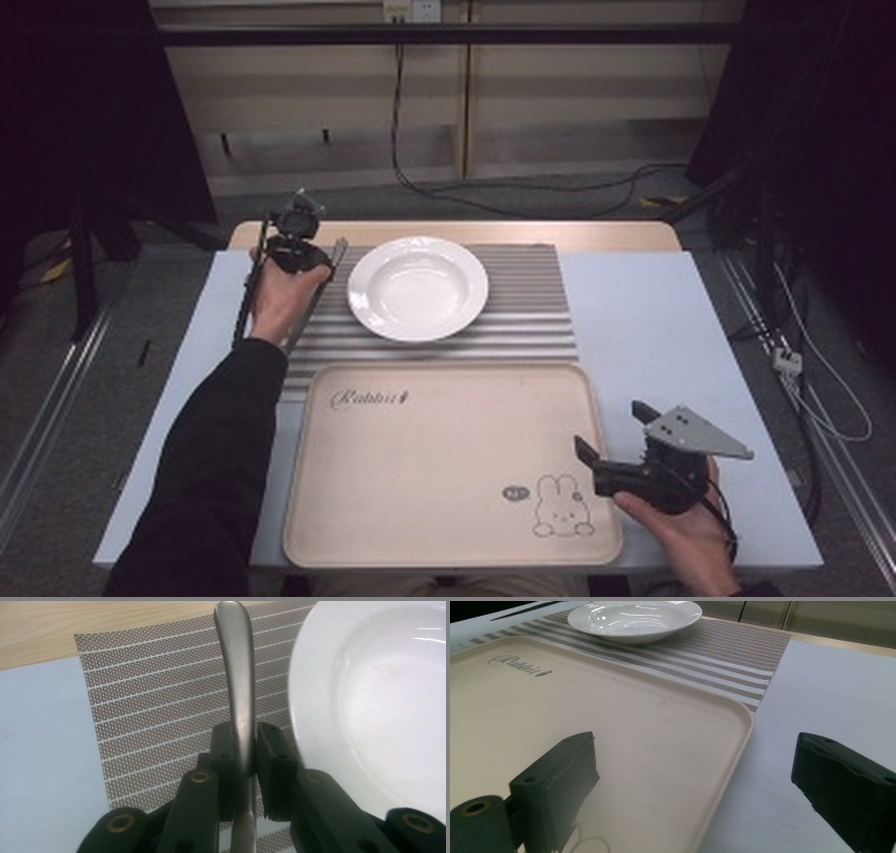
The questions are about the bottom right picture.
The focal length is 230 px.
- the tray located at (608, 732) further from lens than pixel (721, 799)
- yes
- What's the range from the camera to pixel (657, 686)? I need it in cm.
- 25.4 centimeters
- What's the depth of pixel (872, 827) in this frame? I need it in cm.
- 6.3 centimeters
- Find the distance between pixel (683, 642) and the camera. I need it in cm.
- 35.0 centimeters
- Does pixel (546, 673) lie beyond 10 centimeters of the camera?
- yes
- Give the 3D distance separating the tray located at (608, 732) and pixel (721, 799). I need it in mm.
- 111 millimeters
